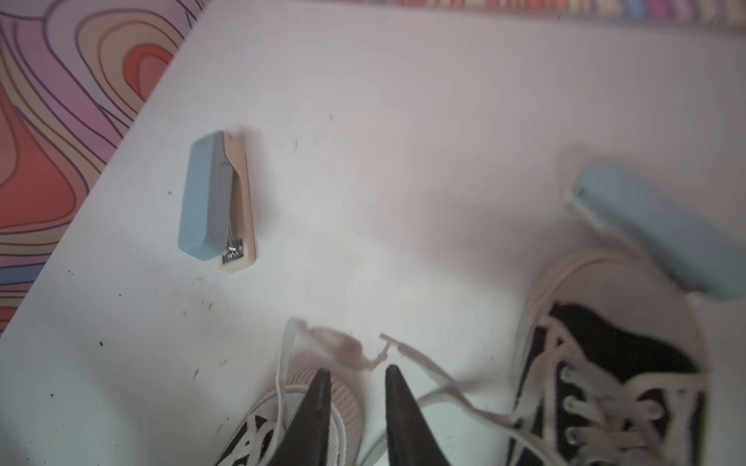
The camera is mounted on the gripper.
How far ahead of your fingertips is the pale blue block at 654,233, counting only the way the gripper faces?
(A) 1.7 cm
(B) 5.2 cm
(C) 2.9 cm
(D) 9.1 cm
(D) 9.1 cm
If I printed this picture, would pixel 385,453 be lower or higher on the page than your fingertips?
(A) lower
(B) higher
(A) lower
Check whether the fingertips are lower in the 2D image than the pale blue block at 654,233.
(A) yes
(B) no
(A) yes
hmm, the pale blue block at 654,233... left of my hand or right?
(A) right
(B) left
(A) right
